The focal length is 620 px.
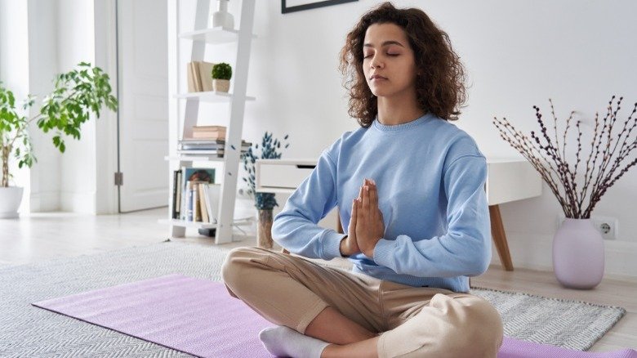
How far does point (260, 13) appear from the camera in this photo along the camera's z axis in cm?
352

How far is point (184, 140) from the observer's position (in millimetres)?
3459

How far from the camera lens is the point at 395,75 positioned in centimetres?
134

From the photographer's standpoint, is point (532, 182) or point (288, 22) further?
point (288, 22)

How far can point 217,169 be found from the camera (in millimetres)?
3750

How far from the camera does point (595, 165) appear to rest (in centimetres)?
252

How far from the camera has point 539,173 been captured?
262 centimetres

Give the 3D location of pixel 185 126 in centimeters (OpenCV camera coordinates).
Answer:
(-76, -30, 355)

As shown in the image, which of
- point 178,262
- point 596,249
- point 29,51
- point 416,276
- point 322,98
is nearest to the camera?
point 416,276

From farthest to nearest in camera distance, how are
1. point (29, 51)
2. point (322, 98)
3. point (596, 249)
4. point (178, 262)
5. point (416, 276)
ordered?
point (29, 51) → point (322, 98) → point (178, 262) → point (596, 249) → point (416, 276)

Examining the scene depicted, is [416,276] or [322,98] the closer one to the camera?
[416,276]

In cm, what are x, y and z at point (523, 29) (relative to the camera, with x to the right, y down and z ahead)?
(89, -65, 265)

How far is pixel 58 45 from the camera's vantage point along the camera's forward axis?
480cm

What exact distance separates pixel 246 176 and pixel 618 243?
6.62 feet

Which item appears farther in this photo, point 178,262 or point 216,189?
point 216,189

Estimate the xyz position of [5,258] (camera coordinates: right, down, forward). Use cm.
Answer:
(-144, 37, 283)

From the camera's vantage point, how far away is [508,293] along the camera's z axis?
2.20m

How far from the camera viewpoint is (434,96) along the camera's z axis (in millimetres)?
1347

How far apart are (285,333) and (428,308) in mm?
342

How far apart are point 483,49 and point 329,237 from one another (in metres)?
1.74

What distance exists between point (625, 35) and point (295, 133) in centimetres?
169

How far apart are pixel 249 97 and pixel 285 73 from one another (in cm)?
24

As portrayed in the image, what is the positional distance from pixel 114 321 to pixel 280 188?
119cm
